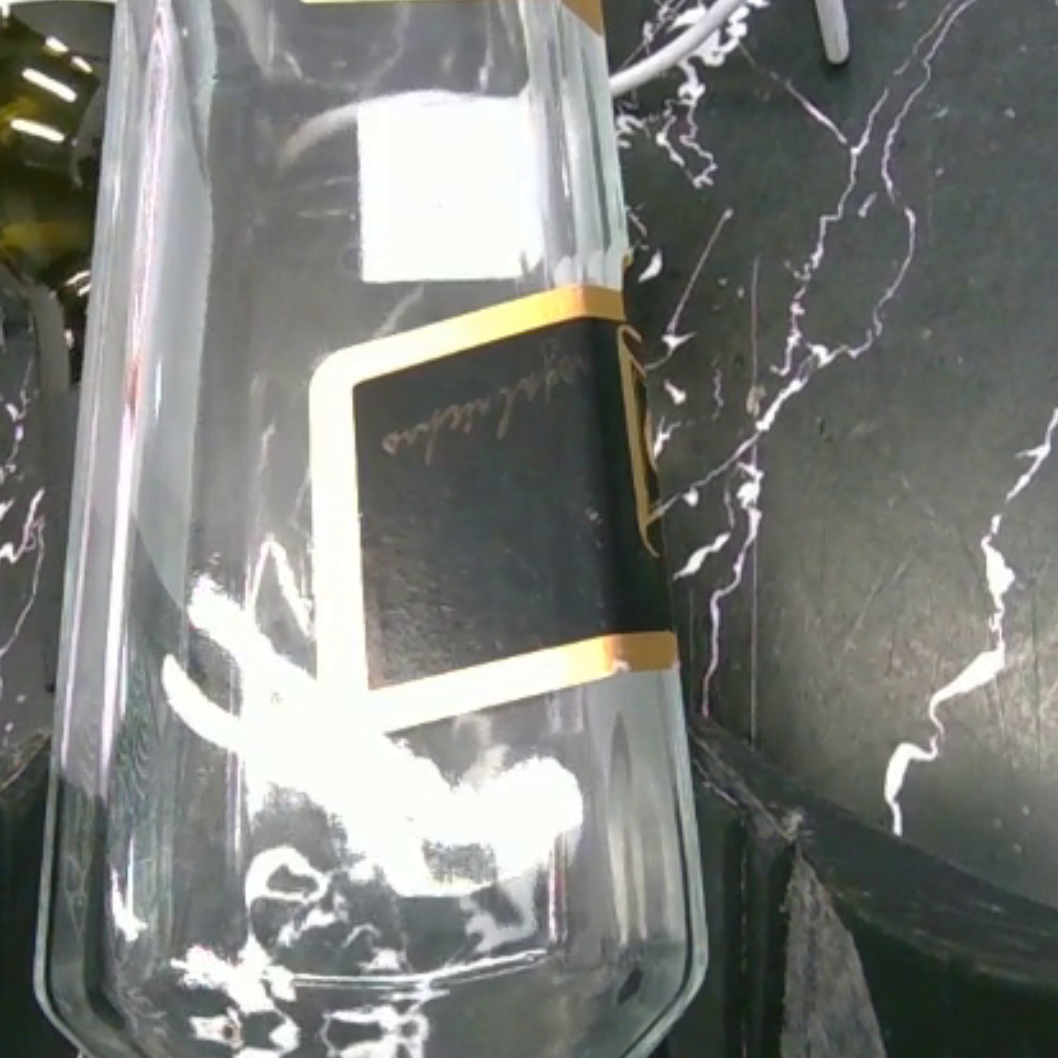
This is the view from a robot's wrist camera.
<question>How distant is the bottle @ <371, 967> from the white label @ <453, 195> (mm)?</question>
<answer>I'd say 82 millimeters.</answer>
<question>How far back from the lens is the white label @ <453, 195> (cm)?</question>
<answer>Depth: 12.2 centimeters.</answer>
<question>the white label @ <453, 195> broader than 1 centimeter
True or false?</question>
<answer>True.</answer>
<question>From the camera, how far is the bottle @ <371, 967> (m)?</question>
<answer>0.102 meters.</answer>
